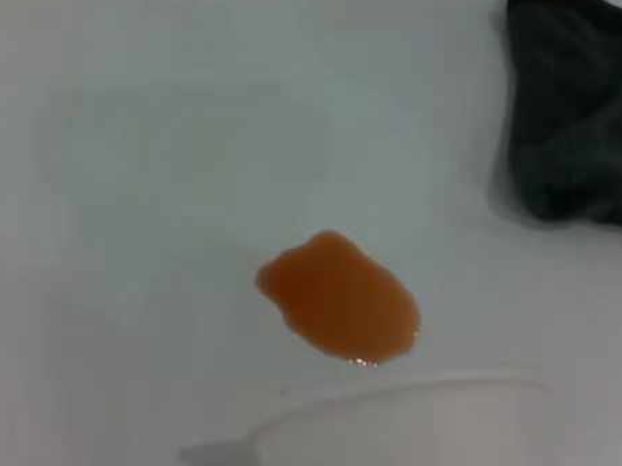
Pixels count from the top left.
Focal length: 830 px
1. Pushing a blind up over this picture from the bottom, which disappears first: the blob or the rag?
the blob
2. Suppose a toss meant for the rag hit the blob instead. Did it go wide to the right or left of the target, as seen by the camera?
left
3. Which is safer from a crop that removes the bottom part of the photo, the rag or the blob?
the rag
4. If this photo were rotated 90 degrees counterclockwise, would the rag end up nearer the top or bottom?
top
